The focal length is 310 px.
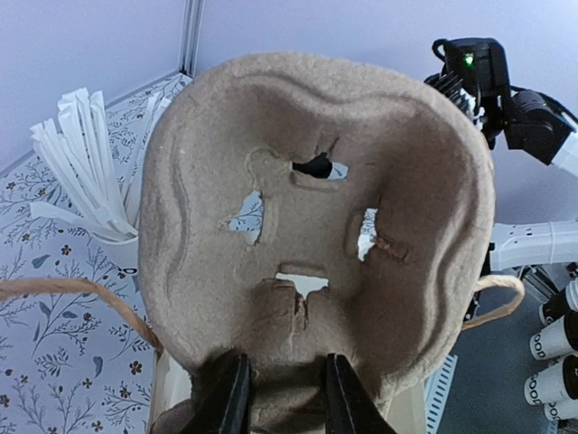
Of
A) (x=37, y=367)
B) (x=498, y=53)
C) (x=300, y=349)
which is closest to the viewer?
(x=300, y=349)

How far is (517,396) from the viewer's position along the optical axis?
0.406 metres

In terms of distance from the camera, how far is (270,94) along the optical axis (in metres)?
0.077

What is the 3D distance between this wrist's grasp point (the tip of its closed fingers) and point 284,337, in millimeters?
11

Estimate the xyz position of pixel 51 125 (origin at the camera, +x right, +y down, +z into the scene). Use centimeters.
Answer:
(-21.3, -7.9, 21.5)

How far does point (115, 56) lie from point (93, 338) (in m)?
0.546

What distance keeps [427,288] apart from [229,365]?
0.063m

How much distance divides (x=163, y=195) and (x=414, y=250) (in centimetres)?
7.6

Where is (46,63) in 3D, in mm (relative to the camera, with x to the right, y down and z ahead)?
(-426, -264, 387)

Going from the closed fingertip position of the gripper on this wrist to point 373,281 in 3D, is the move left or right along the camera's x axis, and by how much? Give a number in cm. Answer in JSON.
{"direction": "right", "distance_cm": 3.1}

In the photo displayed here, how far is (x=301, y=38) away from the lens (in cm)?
57.3

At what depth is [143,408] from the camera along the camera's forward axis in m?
0.287

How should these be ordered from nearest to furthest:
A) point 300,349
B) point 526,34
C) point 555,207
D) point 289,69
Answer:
1. point 289,69
2. point 300,349
3. point 526,34
4. point 555,207

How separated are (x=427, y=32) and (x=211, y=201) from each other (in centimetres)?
54.9

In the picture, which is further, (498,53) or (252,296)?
(498,53)

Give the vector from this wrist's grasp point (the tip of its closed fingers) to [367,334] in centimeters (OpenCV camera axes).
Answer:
(2.8, -0.9, 0.6)

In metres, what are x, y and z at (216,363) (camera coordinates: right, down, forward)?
(-0.022, 0.048, 0.089)

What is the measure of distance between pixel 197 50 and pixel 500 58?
2.339ft

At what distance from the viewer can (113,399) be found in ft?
0.921

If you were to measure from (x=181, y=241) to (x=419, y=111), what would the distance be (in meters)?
0.076

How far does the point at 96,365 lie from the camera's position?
0.976 feet

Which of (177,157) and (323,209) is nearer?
(177,157)

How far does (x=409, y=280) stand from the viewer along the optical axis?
0.090 meters

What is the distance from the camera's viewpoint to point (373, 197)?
108mm

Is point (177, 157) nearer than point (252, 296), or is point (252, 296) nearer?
point (177, 157)

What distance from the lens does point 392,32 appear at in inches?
18.80

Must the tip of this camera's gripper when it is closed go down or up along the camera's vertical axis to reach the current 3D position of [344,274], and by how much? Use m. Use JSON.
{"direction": "up", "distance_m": 0.028}
